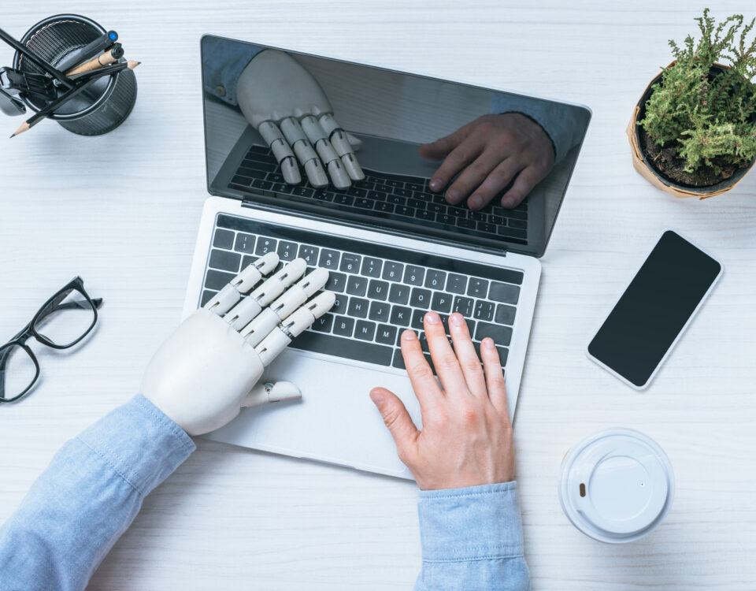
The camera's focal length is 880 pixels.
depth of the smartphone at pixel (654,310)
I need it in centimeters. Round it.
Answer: ~78 centimeters
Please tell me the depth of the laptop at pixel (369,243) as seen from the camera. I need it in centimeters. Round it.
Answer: ~78 centimeters
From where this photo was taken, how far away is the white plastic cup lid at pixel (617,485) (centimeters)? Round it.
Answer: ~72 centimeters
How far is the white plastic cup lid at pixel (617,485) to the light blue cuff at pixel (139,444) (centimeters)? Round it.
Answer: ~39 centimeters
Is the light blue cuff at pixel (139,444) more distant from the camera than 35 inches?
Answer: no
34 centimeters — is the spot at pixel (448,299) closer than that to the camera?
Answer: no
